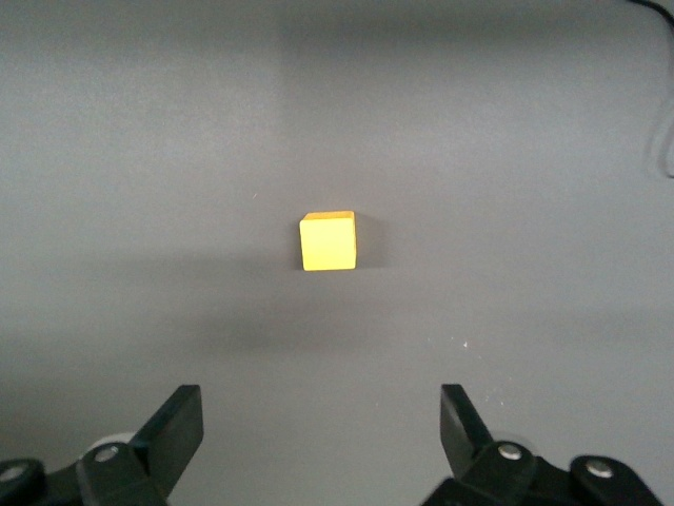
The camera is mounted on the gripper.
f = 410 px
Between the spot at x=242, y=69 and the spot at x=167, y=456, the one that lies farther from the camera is the spot at x=242, y=69.
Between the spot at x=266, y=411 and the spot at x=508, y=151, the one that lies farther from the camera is the spot at x=266, y=411.
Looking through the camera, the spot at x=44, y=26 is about 40.3 centimetres away.
